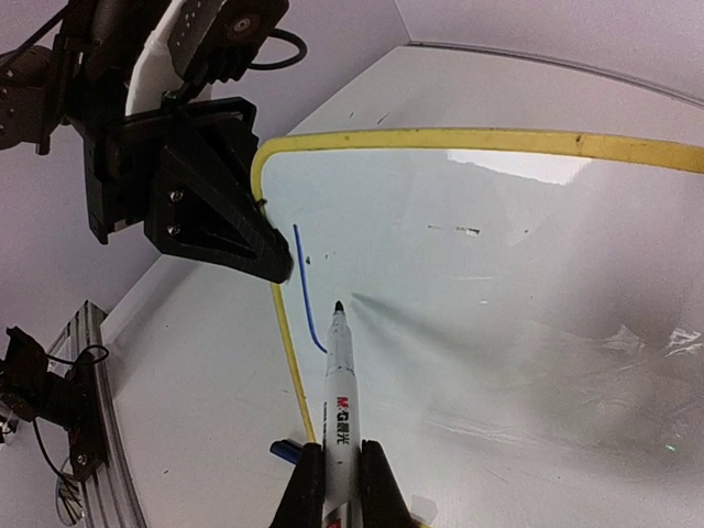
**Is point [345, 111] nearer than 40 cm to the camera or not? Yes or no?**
No

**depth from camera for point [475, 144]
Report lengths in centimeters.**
9.2

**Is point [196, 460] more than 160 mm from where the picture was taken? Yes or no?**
Yes

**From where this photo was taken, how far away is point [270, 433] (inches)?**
11.5

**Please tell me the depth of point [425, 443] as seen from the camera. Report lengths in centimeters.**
15.4

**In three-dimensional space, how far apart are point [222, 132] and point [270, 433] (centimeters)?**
23.8

